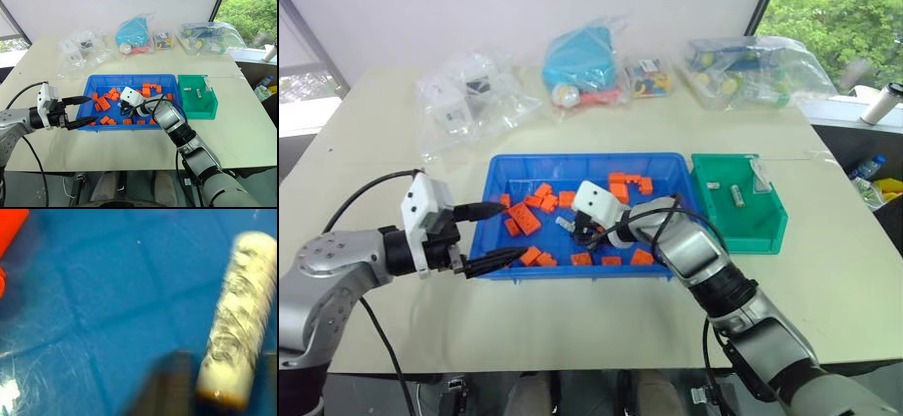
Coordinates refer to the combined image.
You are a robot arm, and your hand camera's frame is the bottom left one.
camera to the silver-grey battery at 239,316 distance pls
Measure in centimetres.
10.2 cm.

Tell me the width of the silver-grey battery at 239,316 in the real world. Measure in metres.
0.014 m.

